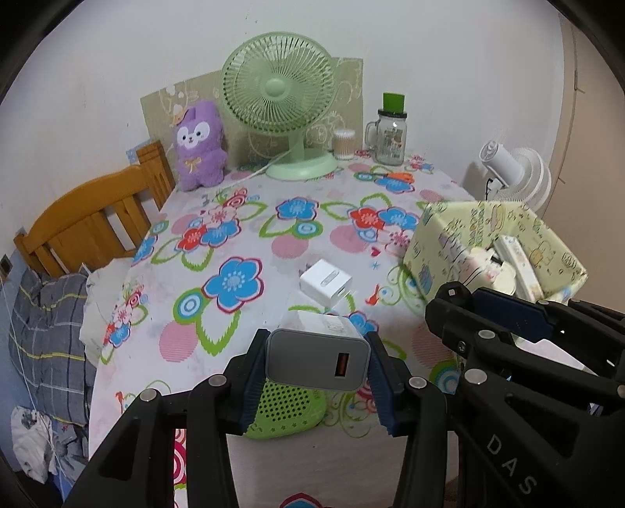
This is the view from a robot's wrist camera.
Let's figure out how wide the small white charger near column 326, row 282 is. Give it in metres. 0.050 m
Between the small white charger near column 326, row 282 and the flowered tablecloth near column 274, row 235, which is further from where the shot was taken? the flowered tablecloth
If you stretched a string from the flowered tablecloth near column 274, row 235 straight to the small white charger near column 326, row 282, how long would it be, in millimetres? 145 mm
